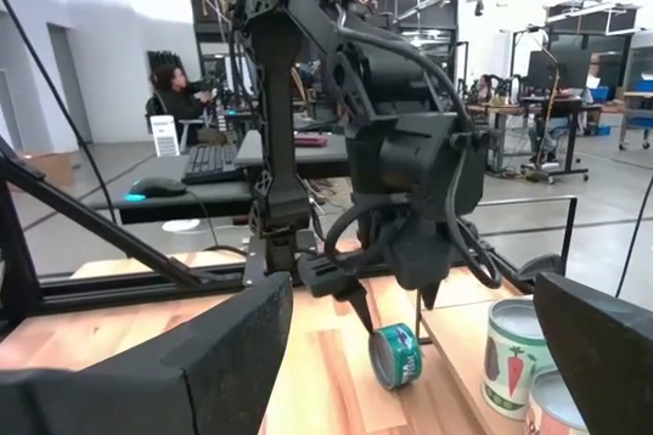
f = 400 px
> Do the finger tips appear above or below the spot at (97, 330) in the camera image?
above
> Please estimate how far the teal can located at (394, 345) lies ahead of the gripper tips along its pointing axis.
about 24.2 cm
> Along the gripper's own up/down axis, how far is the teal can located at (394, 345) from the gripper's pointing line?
down by 21.3 cm
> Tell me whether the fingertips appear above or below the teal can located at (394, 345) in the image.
above
